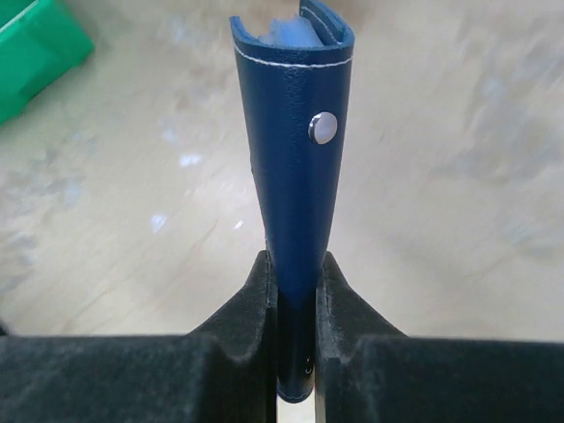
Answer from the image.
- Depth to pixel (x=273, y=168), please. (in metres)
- 0.092 m.
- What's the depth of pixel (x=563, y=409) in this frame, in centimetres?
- 3.0 cm.
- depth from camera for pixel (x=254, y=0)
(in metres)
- 0.451 m.
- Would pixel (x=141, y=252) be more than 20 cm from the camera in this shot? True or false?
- True.
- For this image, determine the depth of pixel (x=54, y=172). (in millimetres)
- 453 mm.
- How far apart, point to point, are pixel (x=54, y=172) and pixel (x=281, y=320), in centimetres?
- 44.3 cm.
